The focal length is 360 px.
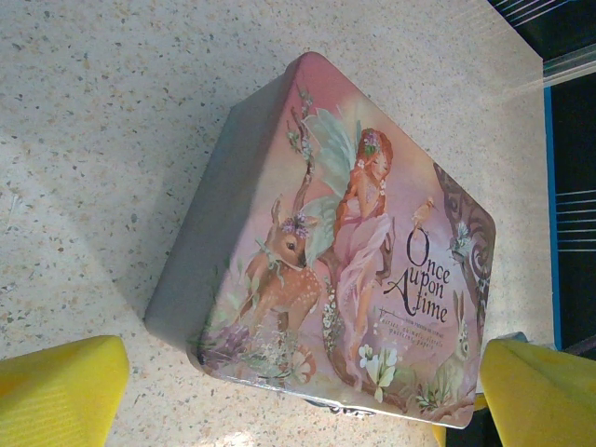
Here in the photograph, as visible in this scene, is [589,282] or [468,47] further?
[589,282]

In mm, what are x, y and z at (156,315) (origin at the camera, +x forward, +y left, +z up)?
(204, 79, -52)

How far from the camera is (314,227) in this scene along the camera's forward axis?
0.19 metres

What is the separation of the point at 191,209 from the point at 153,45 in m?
0.11

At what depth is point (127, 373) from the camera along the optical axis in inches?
3.77

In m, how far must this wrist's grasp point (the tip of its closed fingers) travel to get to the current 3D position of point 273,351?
0.08

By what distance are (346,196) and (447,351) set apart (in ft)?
0.48

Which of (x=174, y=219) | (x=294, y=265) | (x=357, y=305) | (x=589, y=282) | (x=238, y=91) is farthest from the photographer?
(x=589, y=282)

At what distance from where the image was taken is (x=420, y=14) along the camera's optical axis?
43.6 cm

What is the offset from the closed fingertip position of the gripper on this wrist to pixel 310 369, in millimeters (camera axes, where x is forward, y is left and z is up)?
(91, -5, -40)

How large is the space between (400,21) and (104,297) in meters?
0.41

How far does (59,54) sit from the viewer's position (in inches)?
7.86

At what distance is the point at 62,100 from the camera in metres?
0.20

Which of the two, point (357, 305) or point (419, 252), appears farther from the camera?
point (419, 252)

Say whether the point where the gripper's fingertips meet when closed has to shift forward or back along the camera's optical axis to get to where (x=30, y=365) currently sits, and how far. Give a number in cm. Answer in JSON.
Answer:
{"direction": "back", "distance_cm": 2.0}

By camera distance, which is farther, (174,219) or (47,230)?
(174,219)

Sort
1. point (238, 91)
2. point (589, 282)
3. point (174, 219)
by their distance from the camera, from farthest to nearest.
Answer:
point (589, 282) > point (238, 91) > point (174, 219)

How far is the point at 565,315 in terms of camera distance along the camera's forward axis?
0.67 metres

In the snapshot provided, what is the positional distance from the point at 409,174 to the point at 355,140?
5.6 cm

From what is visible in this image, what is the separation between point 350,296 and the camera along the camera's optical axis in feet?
0.68

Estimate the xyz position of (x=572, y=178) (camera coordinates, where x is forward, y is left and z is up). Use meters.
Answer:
(0.694, -0.531, 0.086)

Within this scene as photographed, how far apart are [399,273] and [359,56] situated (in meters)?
0.23

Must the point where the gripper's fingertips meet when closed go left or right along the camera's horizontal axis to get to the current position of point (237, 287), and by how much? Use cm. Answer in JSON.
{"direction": "left", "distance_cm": 2.8}

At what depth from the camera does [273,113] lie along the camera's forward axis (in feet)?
0.62

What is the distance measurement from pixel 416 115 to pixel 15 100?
1.204 feet

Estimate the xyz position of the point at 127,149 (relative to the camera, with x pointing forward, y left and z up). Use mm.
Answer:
(218, 103, 45)

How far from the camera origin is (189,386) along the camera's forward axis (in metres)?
0.23
